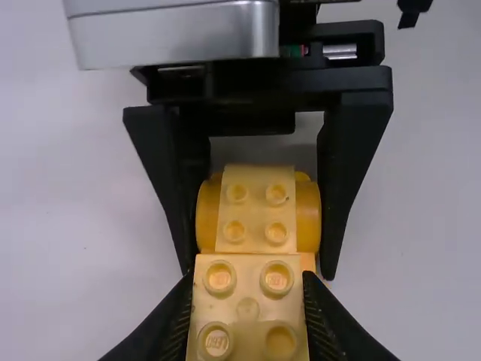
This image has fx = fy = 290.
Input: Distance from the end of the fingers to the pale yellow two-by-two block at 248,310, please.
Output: 0.013 meters.
